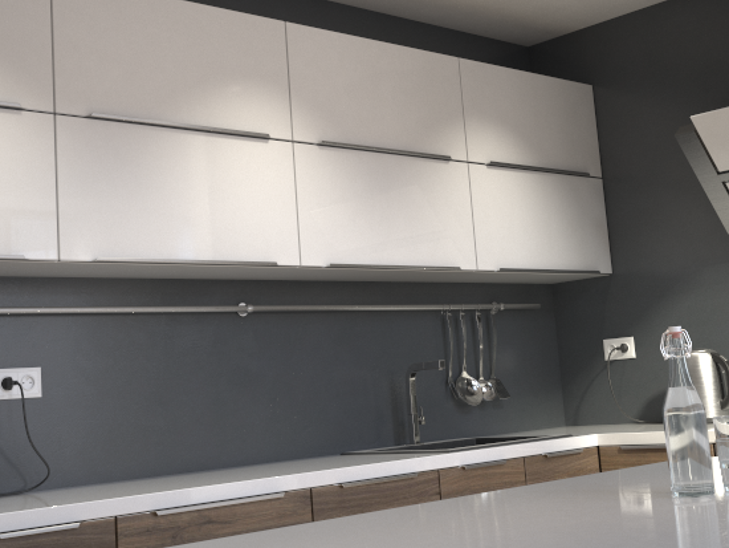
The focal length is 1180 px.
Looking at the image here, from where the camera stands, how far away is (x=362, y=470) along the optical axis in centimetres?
336

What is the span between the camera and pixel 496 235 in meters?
4.32

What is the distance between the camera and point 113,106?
3272 mm

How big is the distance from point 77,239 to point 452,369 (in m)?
1.83

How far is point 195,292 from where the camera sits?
12.4 feet

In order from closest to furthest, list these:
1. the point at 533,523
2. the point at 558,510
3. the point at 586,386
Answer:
the point at 533,523 < the point at 558,510 < the point at 586,386

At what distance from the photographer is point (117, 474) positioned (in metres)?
3.51

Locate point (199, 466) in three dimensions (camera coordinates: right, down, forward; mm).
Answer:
(-512, 594, 3707)

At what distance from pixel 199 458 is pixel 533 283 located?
5.92 ft

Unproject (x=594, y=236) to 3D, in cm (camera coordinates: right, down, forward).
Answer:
(93, -15, 474)

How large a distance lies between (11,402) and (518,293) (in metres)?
2.26

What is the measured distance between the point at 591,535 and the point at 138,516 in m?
1.60

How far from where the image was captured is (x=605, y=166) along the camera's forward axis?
482 centimetres

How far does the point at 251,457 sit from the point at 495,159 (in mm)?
1425

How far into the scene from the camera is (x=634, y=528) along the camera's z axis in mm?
1541

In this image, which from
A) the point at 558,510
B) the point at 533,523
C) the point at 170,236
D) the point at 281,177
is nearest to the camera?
the point at 533,523

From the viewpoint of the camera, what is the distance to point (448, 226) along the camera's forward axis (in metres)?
4.15

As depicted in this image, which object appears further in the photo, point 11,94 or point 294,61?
point 294,61

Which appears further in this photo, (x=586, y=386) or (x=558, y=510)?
(x=586, y=386)

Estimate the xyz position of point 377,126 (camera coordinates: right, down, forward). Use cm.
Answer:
(4, -50, 397)

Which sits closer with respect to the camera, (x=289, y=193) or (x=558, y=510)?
(x=558, y=510)

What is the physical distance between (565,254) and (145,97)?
6.33 ft

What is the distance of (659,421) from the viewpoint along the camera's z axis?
15.2ft
